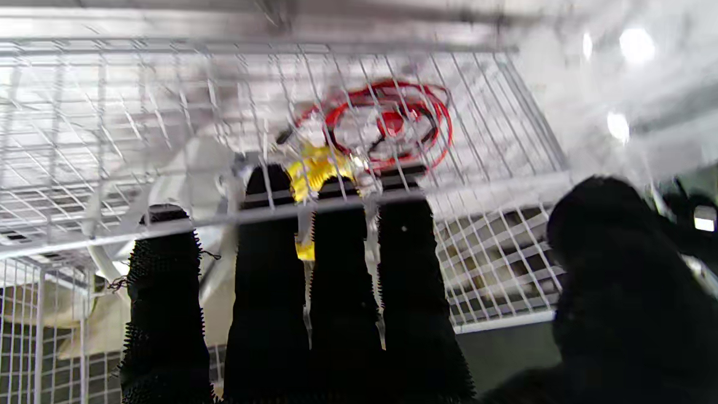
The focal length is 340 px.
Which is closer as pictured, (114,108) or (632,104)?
(114,108)

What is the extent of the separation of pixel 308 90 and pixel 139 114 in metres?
0.097

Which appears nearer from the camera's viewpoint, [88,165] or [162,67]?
[162,67]

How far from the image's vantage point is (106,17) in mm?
128

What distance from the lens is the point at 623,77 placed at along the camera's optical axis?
0.294 m

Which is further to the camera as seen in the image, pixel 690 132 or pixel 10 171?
pixel 690 132

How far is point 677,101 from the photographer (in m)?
0.374

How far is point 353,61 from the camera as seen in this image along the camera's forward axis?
189 mm

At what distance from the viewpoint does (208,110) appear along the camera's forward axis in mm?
195

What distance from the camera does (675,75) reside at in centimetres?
31.4

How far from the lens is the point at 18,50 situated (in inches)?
5.04

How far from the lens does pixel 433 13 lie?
174 mm

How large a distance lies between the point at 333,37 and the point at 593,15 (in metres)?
0.161

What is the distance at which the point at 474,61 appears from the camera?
21.8cm

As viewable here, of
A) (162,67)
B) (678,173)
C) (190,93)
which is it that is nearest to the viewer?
(162,67)

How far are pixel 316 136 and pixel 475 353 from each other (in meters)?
0.815

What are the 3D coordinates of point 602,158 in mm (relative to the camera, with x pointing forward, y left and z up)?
(518, -360, 65)

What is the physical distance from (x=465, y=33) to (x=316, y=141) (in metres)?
0.121

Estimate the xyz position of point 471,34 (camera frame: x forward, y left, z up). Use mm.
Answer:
(197, -64, 96)

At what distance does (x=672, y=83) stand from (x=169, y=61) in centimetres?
42.6

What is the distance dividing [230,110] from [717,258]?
0.441 meters

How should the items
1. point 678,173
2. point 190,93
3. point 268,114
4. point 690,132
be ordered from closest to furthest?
1. point 190,93
2. point 268,114
3. point 690,132
4. point 678,173

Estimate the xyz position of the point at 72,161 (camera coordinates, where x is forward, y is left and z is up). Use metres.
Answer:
(0.206, 0.187, 0.027)
